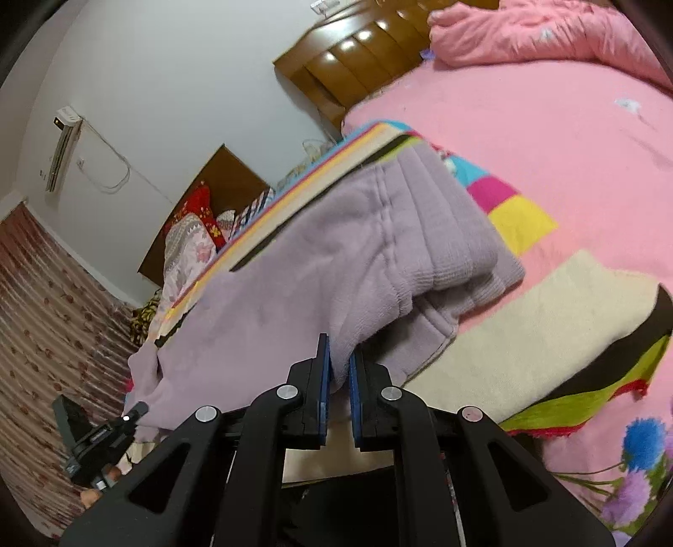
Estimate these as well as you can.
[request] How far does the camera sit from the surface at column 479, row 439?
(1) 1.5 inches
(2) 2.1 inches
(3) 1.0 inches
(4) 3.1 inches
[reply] 2
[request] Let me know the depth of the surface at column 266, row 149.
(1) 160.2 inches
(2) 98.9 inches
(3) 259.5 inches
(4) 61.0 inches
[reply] 4
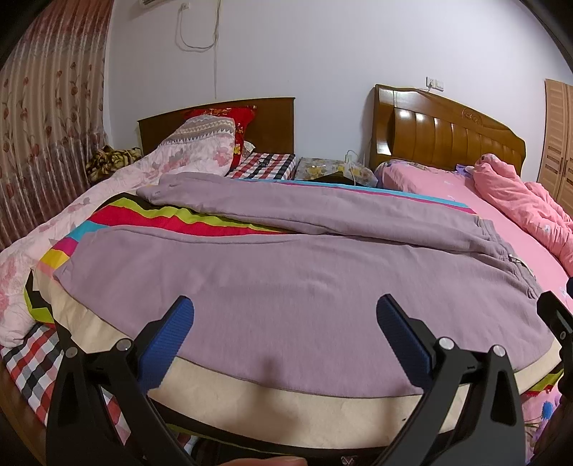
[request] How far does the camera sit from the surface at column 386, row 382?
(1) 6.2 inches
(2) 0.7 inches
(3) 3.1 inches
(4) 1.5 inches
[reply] 1
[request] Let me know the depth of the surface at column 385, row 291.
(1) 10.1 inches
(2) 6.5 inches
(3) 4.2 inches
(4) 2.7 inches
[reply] 1
